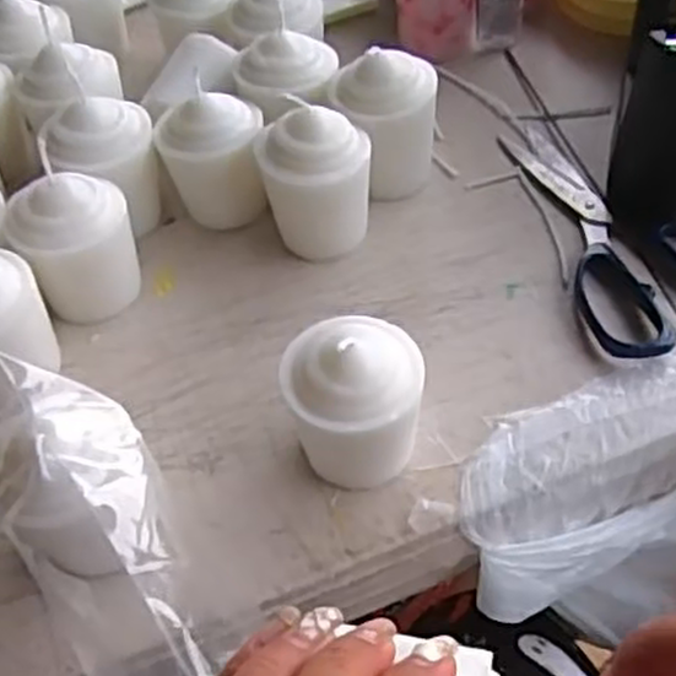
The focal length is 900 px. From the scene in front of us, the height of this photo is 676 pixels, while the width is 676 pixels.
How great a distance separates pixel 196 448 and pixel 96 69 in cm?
23.7

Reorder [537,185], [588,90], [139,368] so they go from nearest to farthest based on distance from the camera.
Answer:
[139,368] → [537,185] → [588,90]

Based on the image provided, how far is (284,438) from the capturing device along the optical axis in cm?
41.4

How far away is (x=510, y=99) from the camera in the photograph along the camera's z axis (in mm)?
562

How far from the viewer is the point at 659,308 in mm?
434

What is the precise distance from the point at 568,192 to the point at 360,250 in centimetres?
12.2

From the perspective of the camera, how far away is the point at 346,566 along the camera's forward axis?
376 millimetres

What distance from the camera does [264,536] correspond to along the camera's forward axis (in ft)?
1.26

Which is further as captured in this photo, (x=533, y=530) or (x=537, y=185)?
(x=537, y=185)

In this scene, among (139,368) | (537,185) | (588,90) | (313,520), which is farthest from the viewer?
(588,90)

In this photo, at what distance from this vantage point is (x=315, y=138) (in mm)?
443

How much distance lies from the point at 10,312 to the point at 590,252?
0.28 meters

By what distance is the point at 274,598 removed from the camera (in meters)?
0.37

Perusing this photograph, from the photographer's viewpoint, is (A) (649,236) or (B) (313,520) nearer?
(B) (313,520)

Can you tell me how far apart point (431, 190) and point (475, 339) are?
0.368ft

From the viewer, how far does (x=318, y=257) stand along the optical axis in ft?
1.59

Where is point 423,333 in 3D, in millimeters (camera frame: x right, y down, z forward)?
(43, -2, 445)

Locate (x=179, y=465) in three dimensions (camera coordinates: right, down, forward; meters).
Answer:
(-0.071, 0.057, 0.408)

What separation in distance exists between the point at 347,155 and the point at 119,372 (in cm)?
15.5

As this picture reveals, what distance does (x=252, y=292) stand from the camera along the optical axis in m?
0.47

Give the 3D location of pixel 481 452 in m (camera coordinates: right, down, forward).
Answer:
(0.064, 0.051, 0.400)

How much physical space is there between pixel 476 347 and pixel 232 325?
0.12 m

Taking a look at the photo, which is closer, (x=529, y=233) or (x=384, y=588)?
(x=384, y=588)
